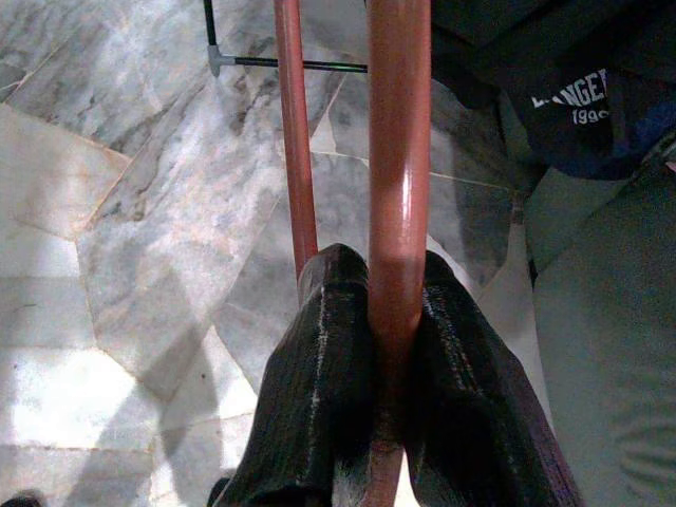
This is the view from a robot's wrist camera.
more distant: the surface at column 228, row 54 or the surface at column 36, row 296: the surface at column 228, row 54
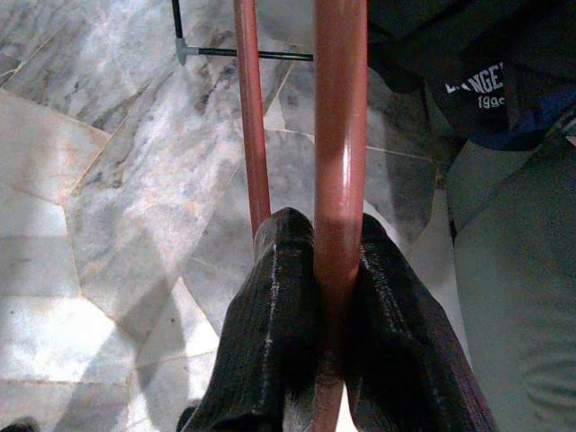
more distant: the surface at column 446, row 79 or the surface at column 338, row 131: the surface at column 446, row 79
